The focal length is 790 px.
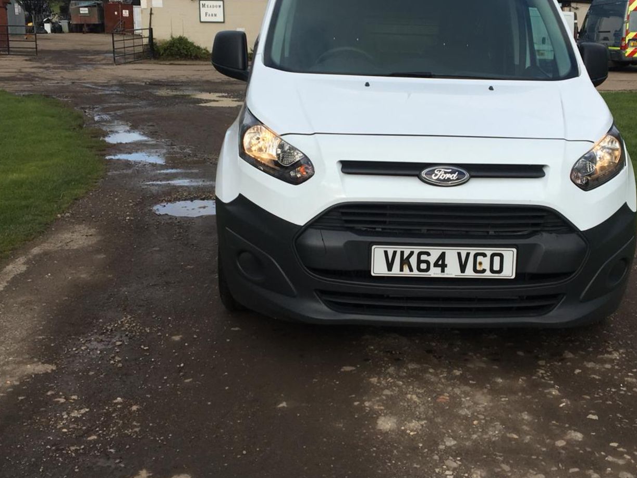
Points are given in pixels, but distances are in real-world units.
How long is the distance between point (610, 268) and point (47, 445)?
7.97ft

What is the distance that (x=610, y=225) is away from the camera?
134 inches

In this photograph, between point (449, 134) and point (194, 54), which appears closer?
point (449, 134)

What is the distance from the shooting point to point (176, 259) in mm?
5328

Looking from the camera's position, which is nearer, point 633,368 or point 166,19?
point 633,368

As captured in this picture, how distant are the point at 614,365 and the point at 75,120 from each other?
10961 millimetres

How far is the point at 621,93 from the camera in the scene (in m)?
16.6

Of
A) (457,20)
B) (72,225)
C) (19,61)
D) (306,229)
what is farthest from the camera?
(19,61)

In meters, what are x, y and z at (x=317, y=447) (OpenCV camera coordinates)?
(0.00, 0.78, 3.00)

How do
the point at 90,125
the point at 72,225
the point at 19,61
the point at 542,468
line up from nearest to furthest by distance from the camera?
1. the point at 542,468
2. the point at 72,225
3. the point at 90,125
4. the point at 19,61

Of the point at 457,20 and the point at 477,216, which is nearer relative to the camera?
the point at 477,216

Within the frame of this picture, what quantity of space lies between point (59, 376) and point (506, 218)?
2.11 m

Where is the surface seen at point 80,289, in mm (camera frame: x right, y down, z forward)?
(-1403, 295, 4810)

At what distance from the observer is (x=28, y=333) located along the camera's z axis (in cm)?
416

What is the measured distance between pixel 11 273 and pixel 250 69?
6.57 ft

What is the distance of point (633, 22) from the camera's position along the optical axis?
912 inches

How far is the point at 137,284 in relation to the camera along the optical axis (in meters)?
4.87

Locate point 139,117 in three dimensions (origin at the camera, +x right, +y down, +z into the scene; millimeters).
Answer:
(-2986, -2051, 13402)

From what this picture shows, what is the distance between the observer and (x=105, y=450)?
9.92 feet

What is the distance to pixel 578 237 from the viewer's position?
131 inches

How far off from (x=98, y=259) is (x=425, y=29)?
2.62m

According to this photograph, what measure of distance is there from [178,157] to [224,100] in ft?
24.1

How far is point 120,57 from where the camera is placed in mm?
34503
